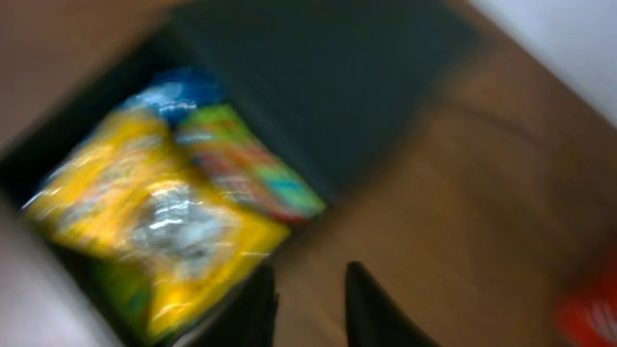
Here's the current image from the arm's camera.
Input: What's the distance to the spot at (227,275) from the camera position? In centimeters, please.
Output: 24.2 centimeters
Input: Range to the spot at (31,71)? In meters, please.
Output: 0.321 meters
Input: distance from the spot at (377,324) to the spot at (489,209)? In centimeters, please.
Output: 28.9 centimeters
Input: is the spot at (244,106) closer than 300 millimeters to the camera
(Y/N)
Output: Y
